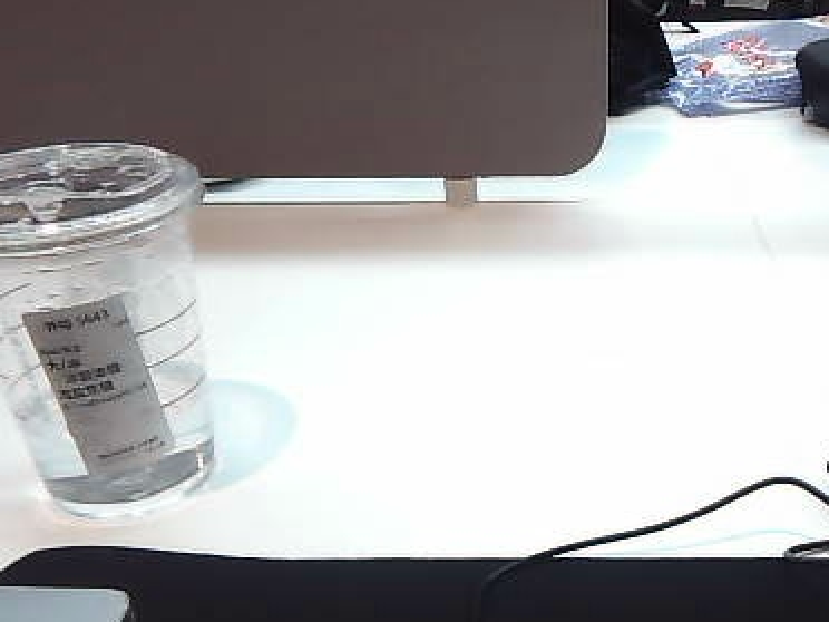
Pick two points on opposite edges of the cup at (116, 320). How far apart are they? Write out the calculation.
Physical size ~ 13.6 cm
Endpoints: (28, 150), (200, 480)
Apparent size = sqrt((200 - 28)**2 + (480 - 150)**2) = 372 px
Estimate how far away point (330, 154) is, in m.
0.687
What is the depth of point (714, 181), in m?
0.754
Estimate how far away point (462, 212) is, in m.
0.701
